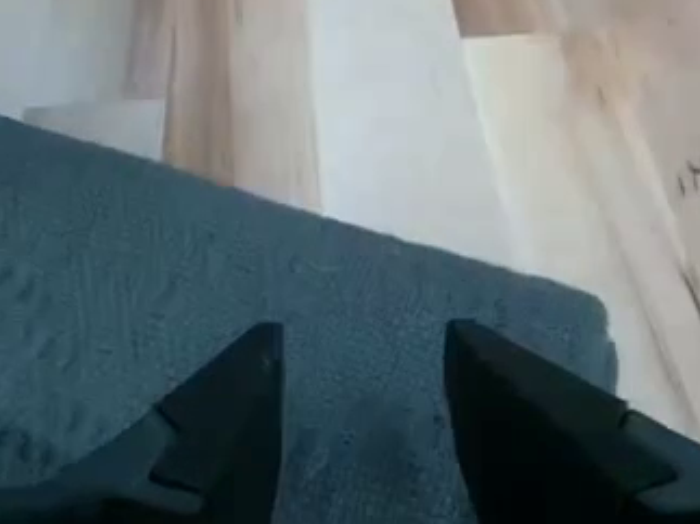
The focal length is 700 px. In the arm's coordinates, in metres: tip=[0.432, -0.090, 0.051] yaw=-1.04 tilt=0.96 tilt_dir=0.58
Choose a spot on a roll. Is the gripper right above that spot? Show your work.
Roll: pixel (44, 338)
Going straight down, the gripper lands at: (373, 412)
Error right in the picture ≈ -0.067 m
Error up in the picture ≈ 0.018 m
Picture right, in the arm's axes = (cos(yaw), sin(yaw)) = (cos(-1.04), sin(-1.04)) = (0.506, -0.862)
Picture up, in the arm's axes = (-sin(yaw), cos(yaw)) = (0.862, 0.506)
Move = error right · picture right + error up · picture up = -0.067 · (0.506, -0.862) + 0.018 · (0.862, 0.506) = (-0.018, 0.067) m
Target = tip + move = (0.432, -0.090) + (-0.018, 0.067) = (0.414, -0.023) m
Distance to move = √((-0.018)² + 0.067²) = 0.069 m
Lined up (within 0.02 m)? 0.069 ≥ 0.02, so no
